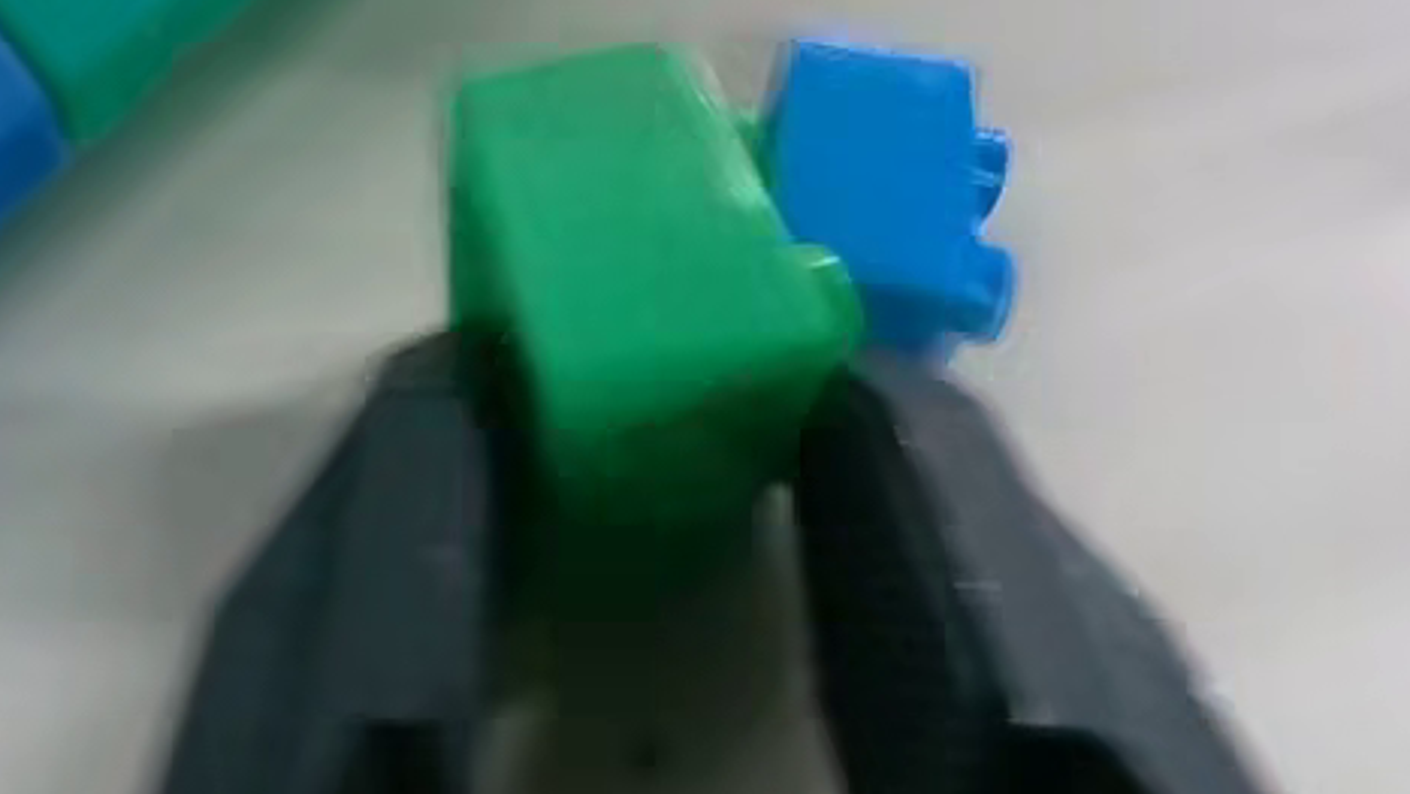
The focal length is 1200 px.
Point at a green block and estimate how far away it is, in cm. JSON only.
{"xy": [674, 336], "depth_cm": 7.7}
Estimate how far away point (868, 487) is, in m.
0.074
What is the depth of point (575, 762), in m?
0.094
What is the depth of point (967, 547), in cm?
6.5
